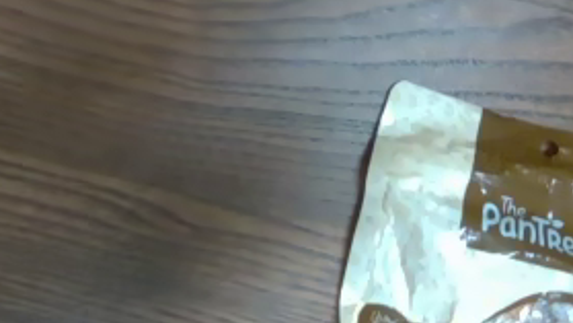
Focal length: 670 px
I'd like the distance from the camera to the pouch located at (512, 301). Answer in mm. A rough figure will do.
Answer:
Roughly 292 mm
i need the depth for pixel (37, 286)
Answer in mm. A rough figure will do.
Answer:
Roughly 304 mm
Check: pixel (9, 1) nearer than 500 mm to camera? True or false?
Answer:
True
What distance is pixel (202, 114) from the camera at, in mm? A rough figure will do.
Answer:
Roughly 298 mm
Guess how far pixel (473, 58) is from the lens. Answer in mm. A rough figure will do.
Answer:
Roughly 302 mm
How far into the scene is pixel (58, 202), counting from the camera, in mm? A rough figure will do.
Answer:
Roughly 300 mm
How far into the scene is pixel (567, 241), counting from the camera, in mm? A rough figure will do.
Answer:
Roughly 292 mm
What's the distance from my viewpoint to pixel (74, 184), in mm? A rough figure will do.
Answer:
Roughly 299 mm
